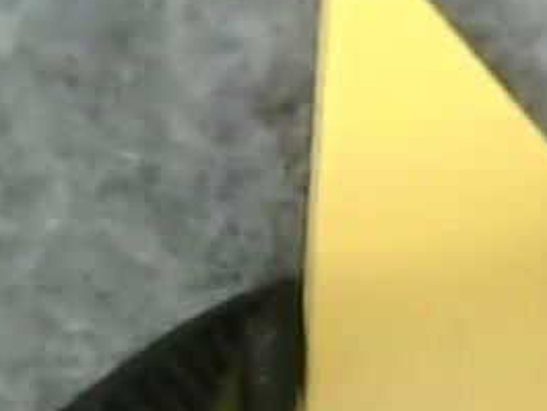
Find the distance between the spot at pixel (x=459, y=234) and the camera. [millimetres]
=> The depth is 105 mm.
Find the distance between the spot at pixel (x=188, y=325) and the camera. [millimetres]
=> The depth is 111 mm.
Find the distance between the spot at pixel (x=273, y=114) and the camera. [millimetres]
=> The depth is 104 mm.
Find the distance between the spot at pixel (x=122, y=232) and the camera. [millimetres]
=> The depth is 111 mm.
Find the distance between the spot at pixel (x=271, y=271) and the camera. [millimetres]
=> The depth is 112 mm.
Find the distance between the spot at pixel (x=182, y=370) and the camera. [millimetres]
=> The depth is 104 mm.
